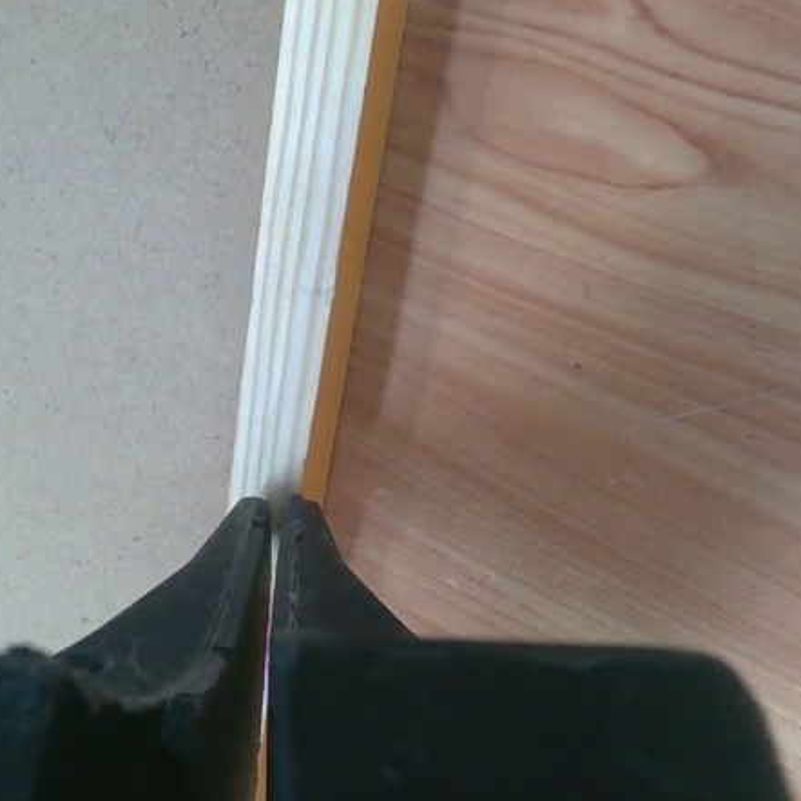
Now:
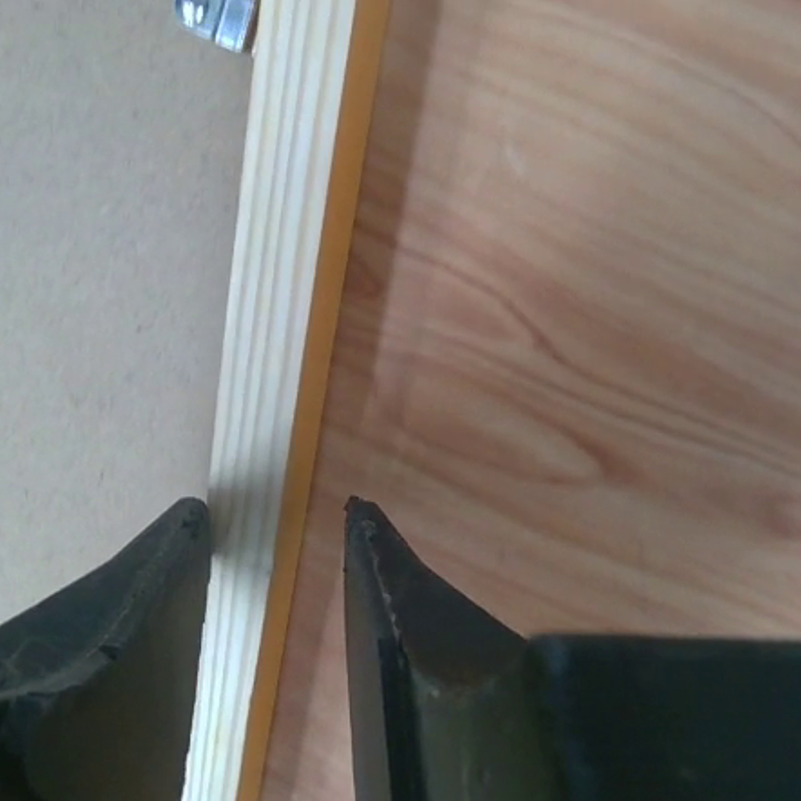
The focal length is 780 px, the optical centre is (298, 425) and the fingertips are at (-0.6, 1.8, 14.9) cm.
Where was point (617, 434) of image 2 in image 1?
[728, 120]
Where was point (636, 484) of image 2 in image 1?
[750, 180]
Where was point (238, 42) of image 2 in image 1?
out of view
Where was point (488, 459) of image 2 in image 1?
[574, 169]
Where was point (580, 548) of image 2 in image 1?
[679, 268]
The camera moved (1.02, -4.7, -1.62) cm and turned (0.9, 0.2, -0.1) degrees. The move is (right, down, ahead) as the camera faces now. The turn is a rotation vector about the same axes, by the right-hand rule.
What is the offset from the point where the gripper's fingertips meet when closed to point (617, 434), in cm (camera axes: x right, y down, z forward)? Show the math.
Match in image 1: (728, 120)
Lens distortion: small
Without the rotation = (728, 120) rotated by (-0.9, -0.2, 0.1) degrees = (722, 135)
Disparity in y = 135 - 434 = -299 px
Pixels from centre = 135 - 425 = -290 px
Depth = (focal length * move down - pixels from centre * move ahead) / disparity = (780 * (-4.7) - (-290) * (-1.62)) / (-299) = (-3666 - 469.8) / (-299) = -4135.8 / (-299) = 13.8 cm
Right of the camera = (x - centre x) * depth / focal length = (617 - 298) * 13.8 / 780 = 5.6 cm
Down from the camera = (y - centre y) * depth / focal length = (434 - 425) * 13.8 / 780 = 0.2 cm
Offset = (right, down, depth) - fingertips = (5.6, 0.2, 13.8) - (-0.6, 1.8, 14.9) = (6.2, -1.6, -1.1) cm
Between the fingers? no
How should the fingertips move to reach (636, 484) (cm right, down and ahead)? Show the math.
Match in image 1: (750, 180)
Lens distortion: small
Without the rotation = (750, 180) rotated by (-0.9, -0.2, 0.1) degrees = (745, 195)
Disparity in y = 195 - 484 = -289 px
Pixels from centre = 195 - 425 = -230 px
Depth = (focal length * move down - pixels from centre * move ahead) / disparity = (780 * (-4.7) - (-230) * (-1.62)) / (-289) = (-3666 - 372.6) / (-289) = -4038.6 / (-289) = 14.0 cm
Right of the camera = (x - centre x) * depth / focal length = (636 - 298) * 14.0 / 780 = 6.1 cm
Down from the camera = (y - centre y) * depth / focal length = (484 - 425) * 14.0 / 780 = 1.1 cm
Offset = (right, down, depth) - fingertips = (6.1, 1.1, 14.0) - (-0.6, 1.8, 14.9) = (6.7, -0.7, -0.9) cm
Between the fingers? no
